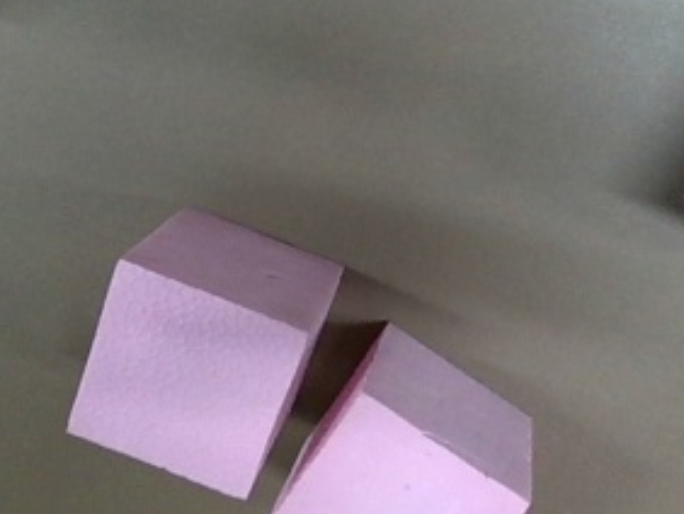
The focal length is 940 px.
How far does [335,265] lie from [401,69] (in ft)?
0.236

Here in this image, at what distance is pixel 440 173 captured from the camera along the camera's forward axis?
1.034 ft

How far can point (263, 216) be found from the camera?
0.332 m

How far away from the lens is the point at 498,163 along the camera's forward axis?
1.017ft

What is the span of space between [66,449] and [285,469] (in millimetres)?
85

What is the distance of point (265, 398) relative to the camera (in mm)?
281

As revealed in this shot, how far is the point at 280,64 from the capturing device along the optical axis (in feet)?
1.038

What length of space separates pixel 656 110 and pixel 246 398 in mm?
158

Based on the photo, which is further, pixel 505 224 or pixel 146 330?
pixel 505 224

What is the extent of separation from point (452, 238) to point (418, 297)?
0.024 meters

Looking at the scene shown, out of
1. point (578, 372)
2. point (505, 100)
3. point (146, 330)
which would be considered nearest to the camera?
point (146, 330)

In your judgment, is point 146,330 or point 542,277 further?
point 542,277

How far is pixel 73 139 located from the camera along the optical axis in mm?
339

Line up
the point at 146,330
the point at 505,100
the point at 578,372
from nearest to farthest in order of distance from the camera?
the point at 146,330
the point at 505,100
the point at 578,372

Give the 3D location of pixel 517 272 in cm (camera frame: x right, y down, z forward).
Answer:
(6.1, 0.5, 31.9)

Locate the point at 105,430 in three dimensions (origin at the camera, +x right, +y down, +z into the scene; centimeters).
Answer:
(-7.0, 5.2, 29.3)

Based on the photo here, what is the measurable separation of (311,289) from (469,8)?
0.104m

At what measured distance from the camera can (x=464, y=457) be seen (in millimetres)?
280

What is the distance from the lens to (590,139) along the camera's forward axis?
30.1 centimetres

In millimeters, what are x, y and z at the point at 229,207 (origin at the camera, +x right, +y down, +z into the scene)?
(-39, -18, 334)

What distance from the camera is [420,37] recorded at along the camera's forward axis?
0.998ft

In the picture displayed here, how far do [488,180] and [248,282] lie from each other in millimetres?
87
